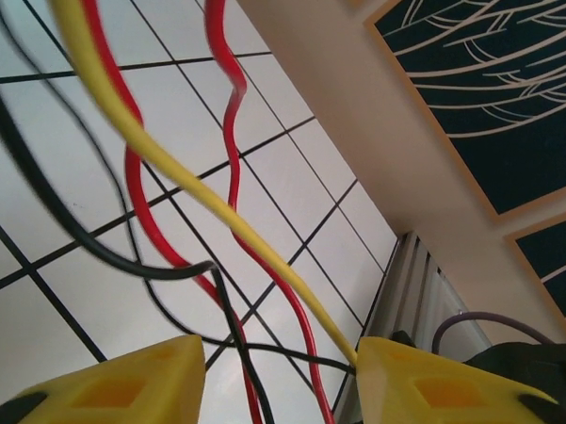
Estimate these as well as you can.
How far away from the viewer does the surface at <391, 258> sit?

roughly 47.1 centimeters

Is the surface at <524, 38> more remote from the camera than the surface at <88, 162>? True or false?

true

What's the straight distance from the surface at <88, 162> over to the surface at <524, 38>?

roughly 47.7 centimeters

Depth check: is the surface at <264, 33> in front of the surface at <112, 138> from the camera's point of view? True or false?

false

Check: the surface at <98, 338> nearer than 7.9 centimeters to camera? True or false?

false

